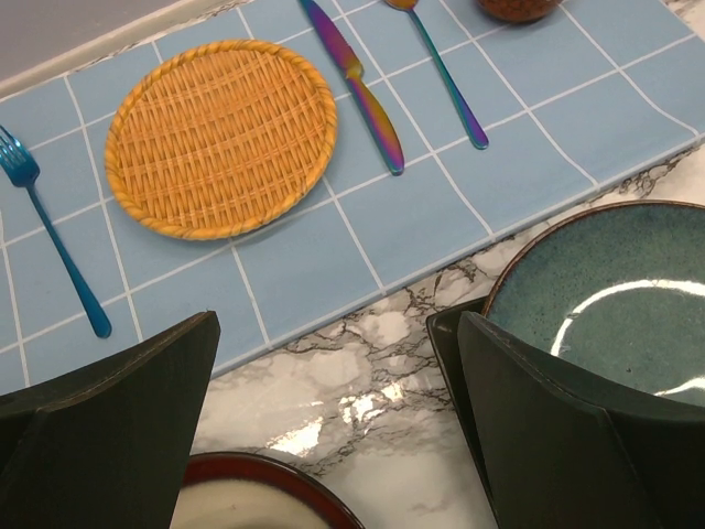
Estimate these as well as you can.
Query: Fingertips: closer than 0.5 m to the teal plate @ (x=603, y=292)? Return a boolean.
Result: True
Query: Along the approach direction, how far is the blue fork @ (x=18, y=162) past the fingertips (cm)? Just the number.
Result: 20.6
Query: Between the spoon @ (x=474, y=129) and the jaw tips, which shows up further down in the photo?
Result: The jaw tips
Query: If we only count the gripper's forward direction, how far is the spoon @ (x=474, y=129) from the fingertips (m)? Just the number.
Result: 0.210
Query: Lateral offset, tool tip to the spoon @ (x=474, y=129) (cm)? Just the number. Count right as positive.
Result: +9.7
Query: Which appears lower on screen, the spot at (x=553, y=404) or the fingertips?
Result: The spot at (x=553, y=404)
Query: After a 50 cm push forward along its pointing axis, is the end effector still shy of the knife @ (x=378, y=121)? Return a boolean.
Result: False
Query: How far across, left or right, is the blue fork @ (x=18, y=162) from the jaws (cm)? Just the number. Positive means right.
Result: -26.6
